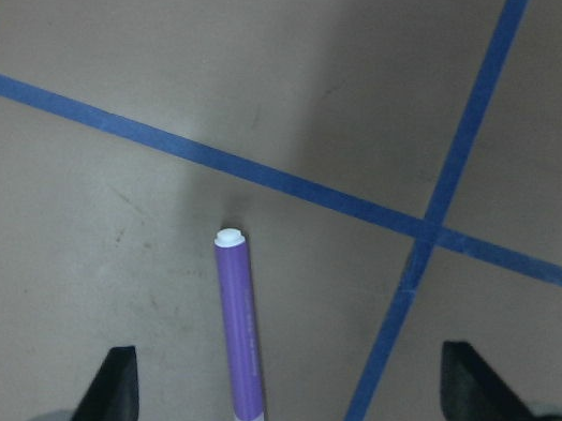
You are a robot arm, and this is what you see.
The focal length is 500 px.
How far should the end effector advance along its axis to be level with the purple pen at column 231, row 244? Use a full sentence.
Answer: The remaining forward travel before the fingers are even with the purple pen at column 231, row 244 is 3.3in.
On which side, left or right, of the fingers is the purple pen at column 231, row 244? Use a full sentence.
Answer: To line up with the purple pen at column 231, row 244, the gripper must shift left.
